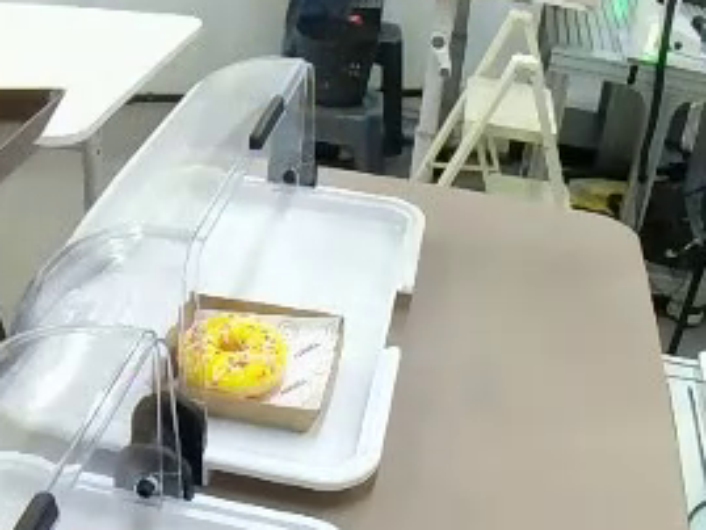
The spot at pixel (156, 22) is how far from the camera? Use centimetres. Roughly 159.2 cm from the viewpoint.
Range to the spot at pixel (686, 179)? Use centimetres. I'd say 303.8 cm.
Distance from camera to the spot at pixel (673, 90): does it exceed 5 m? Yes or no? No.
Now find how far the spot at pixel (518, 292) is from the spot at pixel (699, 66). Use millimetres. That's roughly 1655 mm.
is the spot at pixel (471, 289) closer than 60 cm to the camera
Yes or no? No.
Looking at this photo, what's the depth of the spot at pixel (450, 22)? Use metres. Roughly 2.323 m.
